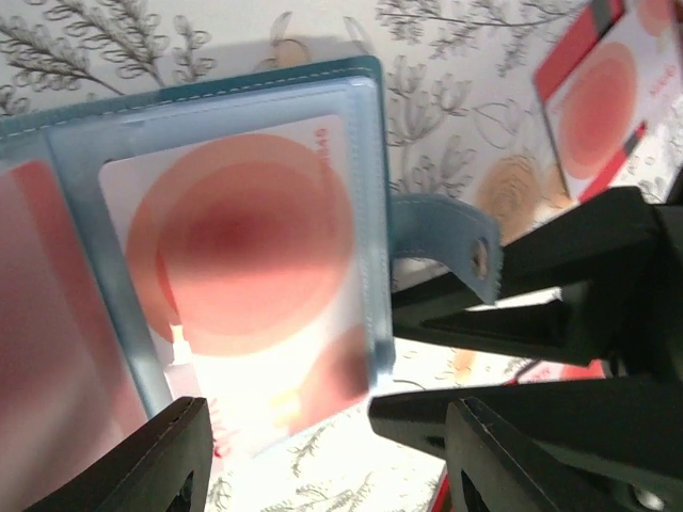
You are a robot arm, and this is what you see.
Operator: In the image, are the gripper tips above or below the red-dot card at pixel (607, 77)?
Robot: Below
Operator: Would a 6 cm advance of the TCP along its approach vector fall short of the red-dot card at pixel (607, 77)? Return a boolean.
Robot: True
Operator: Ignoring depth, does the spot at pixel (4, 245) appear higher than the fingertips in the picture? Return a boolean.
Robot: True
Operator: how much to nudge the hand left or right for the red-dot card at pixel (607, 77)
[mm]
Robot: Right: 113 mm
